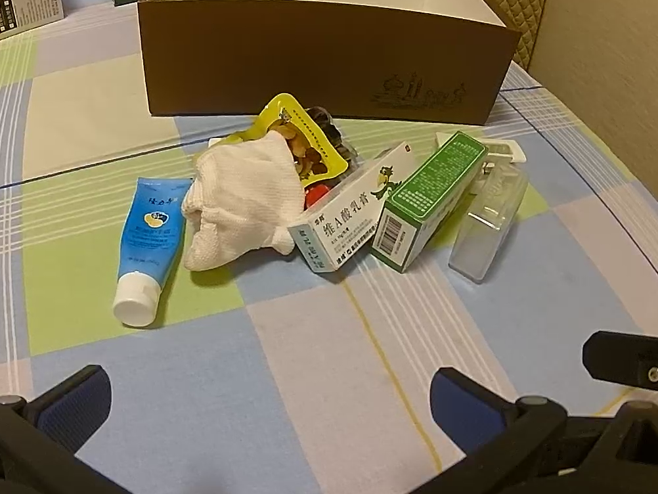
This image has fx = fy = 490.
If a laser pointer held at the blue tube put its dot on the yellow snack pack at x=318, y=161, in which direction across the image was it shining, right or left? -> right
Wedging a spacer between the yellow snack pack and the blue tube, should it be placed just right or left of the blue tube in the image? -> right
